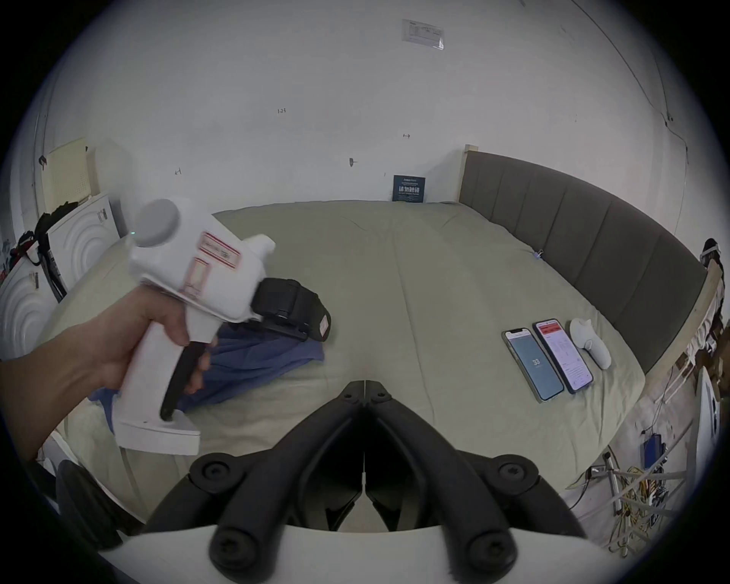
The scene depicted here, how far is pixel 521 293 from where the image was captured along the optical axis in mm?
411

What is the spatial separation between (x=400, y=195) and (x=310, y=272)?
861mm

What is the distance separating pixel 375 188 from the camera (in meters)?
1.05

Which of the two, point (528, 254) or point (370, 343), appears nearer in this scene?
point (370, 343)

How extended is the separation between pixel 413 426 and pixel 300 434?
41mm

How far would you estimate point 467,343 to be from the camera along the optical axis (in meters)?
0.32

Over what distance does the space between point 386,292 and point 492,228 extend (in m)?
0.57

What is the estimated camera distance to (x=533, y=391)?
238 mm

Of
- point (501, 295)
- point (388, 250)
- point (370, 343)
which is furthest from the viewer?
point (388, 250)

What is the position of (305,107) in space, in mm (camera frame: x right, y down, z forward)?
(-285, -877, 751)

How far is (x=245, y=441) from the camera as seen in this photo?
0.607ft

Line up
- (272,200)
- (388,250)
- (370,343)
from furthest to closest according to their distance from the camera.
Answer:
(272,200)
(388,250)
(370,343)

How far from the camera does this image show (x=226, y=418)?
7.91 inches

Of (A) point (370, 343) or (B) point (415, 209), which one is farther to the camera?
(B) point (415, 209)

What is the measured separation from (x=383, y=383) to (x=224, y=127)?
1279 mm

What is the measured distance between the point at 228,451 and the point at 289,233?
58.3 cm

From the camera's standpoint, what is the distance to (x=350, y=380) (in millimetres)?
265

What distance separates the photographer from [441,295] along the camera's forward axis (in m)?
0.41

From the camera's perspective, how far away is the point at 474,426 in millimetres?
212

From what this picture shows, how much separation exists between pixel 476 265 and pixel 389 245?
0.771ft

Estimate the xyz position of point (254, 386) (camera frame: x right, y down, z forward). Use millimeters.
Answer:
(-144, 122, 241)

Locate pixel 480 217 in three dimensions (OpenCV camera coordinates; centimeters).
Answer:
(49.3, -32.0, 80.2)

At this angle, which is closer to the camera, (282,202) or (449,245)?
(449,245)
